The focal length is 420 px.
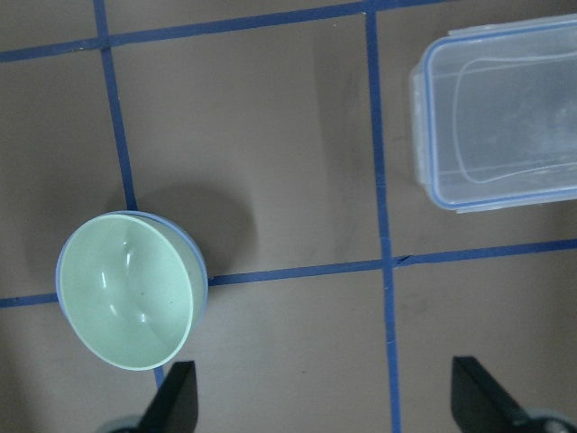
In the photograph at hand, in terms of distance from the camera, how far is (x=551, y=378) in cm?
43.0

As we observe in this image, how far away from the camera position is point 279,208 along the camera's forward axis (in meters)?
0.41

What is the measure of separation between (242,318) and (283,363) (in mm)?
64

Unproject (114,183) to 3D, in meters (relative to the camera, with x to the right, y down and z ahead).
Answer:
(-0.171, -0.032, 0.407)

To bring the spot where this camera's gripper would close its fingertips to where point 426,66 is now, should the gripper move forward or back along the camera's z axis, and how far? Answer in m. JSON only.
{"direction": "forward", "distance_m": 0.144}

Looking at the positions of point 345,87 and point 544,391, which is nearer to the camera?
point 345,87

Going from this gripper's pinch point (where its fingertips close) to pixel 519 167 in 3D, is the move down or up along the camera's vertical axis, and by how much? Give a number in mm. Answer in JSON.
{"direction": "up", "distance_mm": 95}

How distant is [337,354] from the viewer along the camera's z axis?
43.2 cm

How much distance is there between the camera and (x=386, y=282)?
16.37 inches

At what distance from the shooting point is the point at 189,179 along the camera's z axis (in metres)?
0.40

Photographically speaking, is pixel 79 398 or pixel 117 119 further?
pixel 79 398

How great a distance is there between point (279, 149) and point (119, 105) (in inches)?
6.08

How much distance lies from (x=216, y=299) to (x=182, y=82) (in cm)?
21.3

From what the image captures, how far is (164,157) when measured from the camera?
0.40m

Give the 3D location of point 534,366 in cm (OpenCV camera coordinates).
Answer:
(25.0, 15.4, 42.8)

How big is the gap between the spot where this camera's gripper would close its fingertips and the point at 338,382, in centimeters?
30.3

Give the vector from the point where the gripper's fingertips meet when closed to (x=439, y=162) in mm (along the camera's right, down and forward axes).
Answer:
(100, -98, 155)

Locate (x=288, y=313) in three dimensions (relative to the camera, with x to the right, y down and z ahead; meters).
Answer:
(-0.002, 0.098, 0.426)

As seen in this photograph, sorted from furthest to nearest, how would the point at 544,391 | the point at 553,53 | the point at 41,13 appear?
1. the point at 544,391
2. the point at 41,13
3. the point at 553,53

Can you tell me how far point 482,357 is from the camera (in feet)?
1.40

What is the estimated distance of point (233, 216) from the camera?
1.343ft

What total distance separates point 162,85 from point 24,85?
131 millimetres

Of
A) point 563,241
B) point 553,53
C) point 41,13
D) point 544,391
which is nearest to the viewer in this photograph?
point 553,53

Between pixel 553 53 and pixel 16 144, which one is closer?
pixel 553 53

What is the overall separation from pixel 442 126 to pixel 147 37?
0.27m

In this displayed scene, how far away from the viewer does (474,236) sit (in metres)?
0.41
